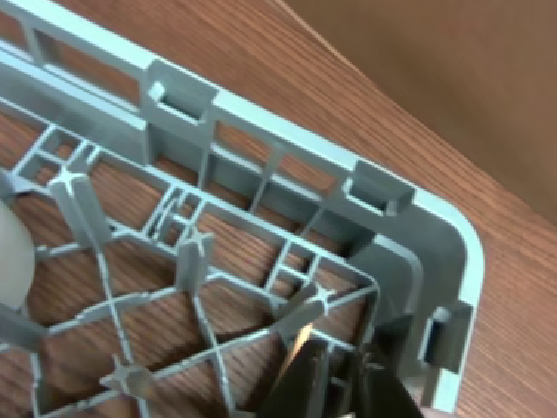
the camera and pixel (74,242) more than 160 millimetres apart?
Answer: yes
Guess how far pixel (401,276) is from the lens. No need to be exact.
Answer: 25 centimetres
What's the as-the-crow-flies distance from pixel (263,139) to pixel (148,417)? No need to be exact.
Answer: 15 centimetres
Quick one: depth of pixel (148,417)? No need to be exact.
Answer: 24 centimetres
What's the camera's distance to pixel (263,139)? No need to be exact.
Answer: 22 centimetres
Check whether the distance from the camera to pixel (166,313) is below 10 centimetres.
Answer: no
